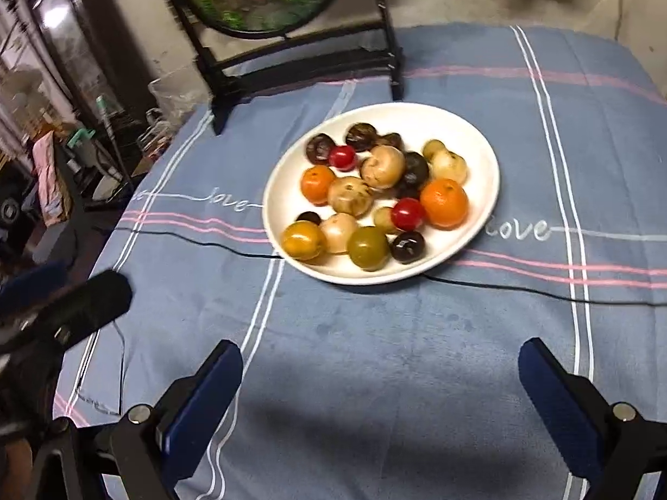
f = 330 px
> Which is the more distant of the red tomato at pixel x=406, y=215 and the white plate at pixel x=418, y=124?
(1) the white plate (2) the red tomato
(1)
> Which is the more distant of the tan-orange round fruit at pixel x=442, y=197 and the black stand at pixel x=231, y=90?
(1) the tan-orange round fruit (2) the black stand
(2)
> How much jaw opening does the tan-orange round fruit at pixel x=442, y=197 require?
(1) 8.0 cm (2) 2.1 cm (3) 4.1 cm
(3)
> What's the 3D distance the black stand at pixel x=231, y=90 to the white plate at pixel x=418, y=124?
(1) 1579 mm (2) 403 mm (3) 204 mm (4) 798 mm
(2)
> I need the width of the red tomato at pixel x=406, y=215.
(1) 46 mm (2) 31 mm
(2)
